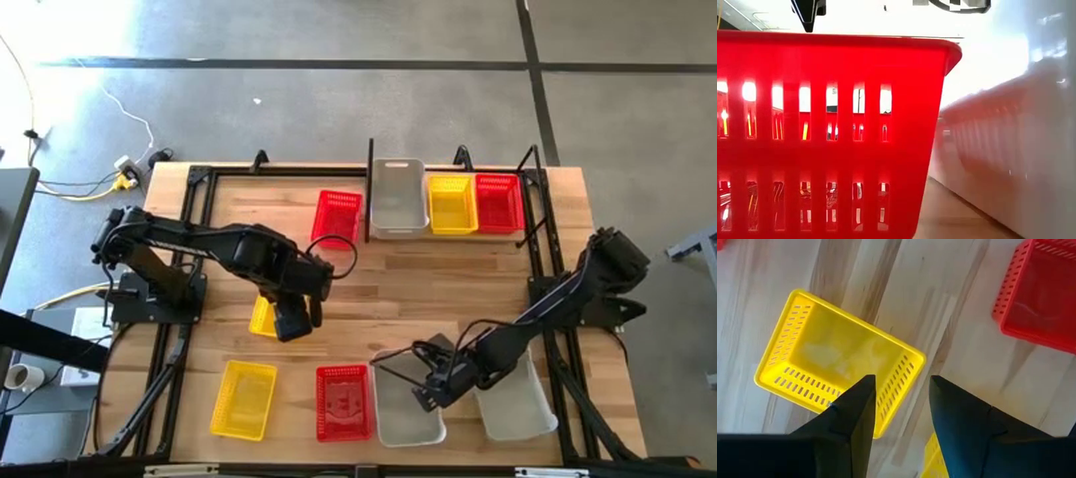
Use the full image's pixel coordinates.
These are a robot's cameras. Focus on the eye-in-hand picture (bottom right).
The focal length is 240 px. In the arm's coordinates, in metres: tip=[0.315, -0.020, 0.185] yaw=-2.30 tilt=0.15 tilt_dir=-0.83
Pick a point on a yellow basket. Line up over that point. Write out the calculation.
Yellow basket: pixel (838, 360)
Spot straight below the gripper: (890, 328)
Offset right in the image ≈ -0.068 m
Offset up in the image ≈ -0.042 m
Image right, in the arm's axes = (cos(yaw), sin(yaw)) = (cos(-2.30), sin(-2.30)) = (-0.666, -0.746)
Image up, in the arm's axes = (-sin(yaw), cos(yaw)) = (0.746, -0.666)
Move = offset right · image right + offset up · image up = -0.068 · (-0.666, -0.746) + (-0.042) · (0.746, -0.666) = (0.014, 0.079) m
Target = tip + move = (0.315, -0.020) + (0.014, 0.079) = (0.329, 0.059) m
Length of the move = √(0.014² + 0.079²) = 0.080 m
Lined up to begin with (within 0.02 m)? 0.080 ≥ 0.02, so no
